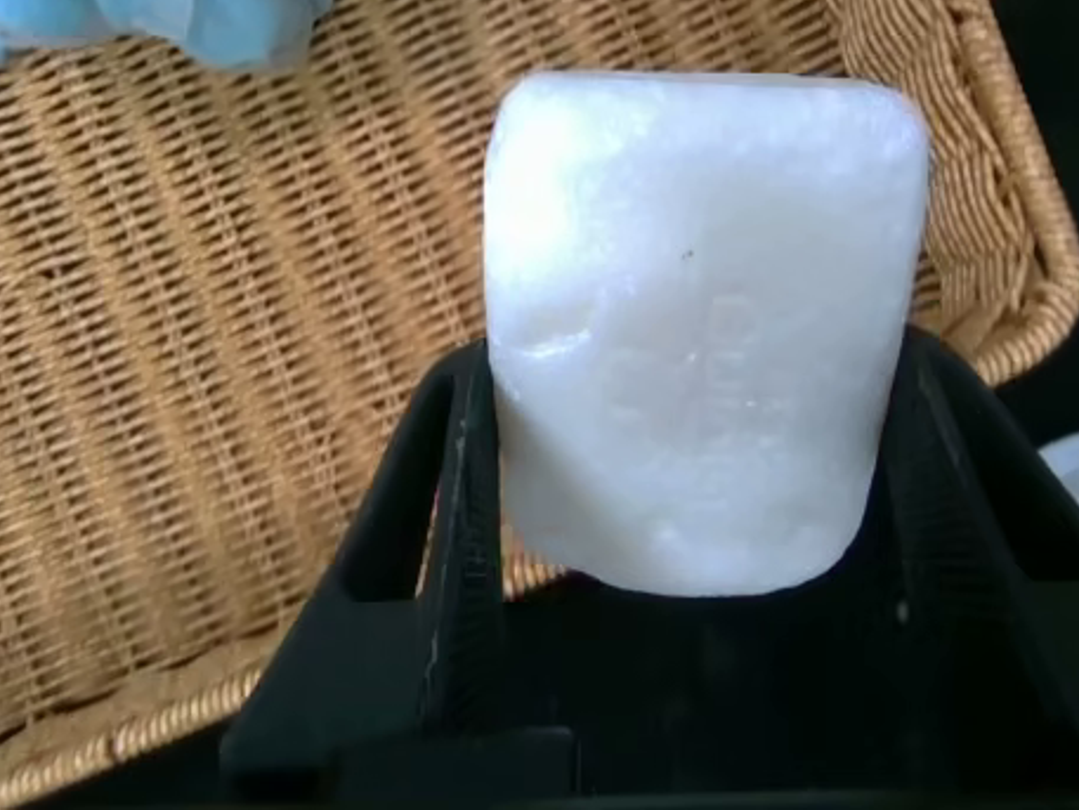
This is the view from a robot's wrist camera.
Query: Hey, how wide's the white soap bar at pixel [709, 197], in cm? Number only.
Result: 5.9
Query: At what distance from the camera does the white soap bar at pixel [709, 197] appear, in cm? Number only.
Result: 9.9
